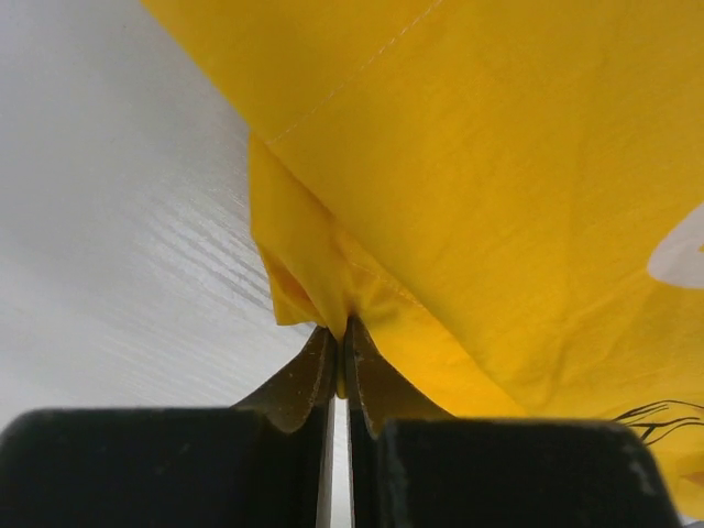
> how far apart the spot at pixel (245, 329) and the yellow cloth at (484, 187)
A string stretched from the spot at pixel (245, 329) to the yellow cloth at (484, 187) would measure 0.090 metres.
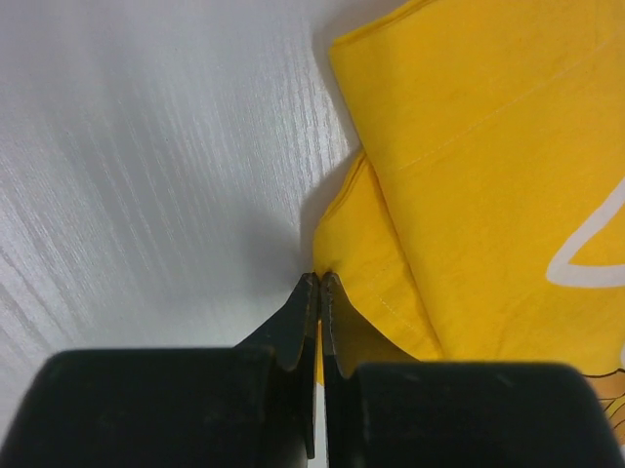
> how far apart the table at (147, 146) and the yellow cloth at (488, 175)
A string stretched from the table at (147, 146) to the yellow cloth at (488, 175) would measure 0.118 metres.
